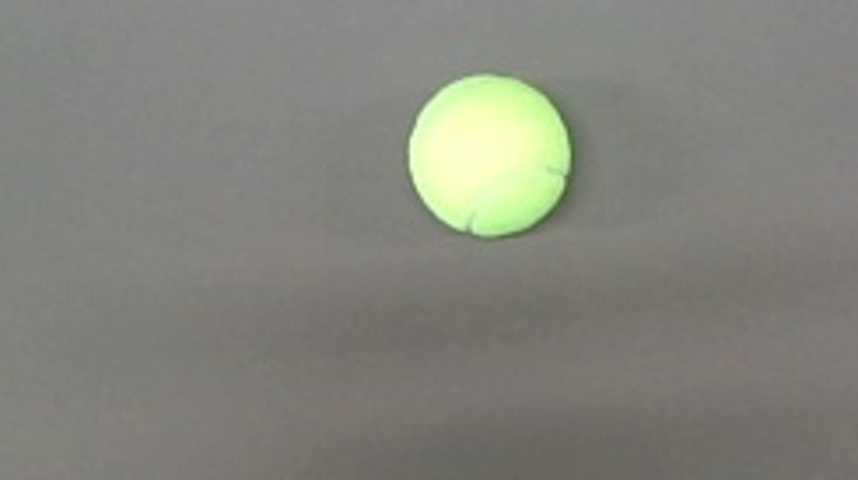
Query: Planning a pinch grasp: is the tennis ball located at (495, 155) narrower than the 30mm finger gap?
Result: no
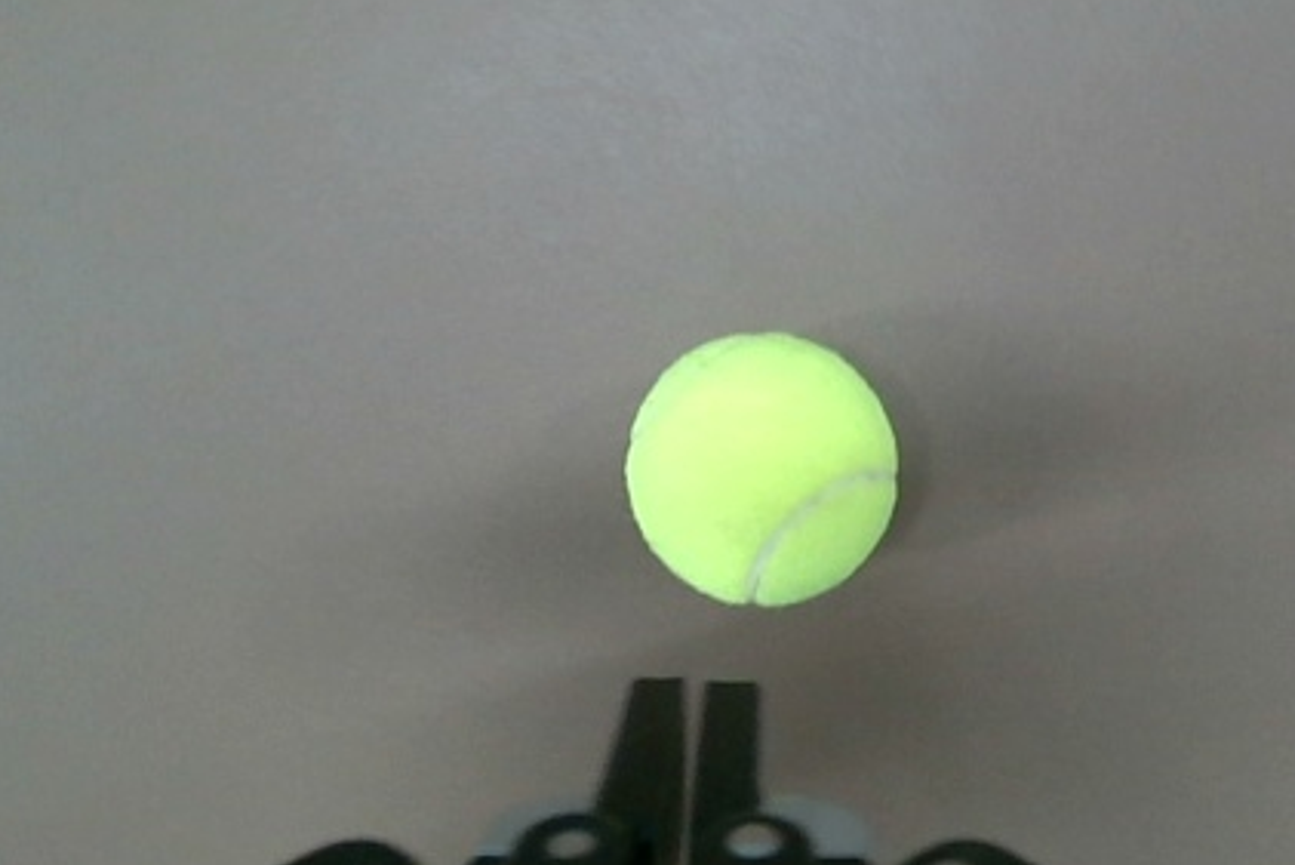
Query: Planning a pinch grasp: is the ball located at (758, 472) narrower than the 30mm finger gap?
Result: no
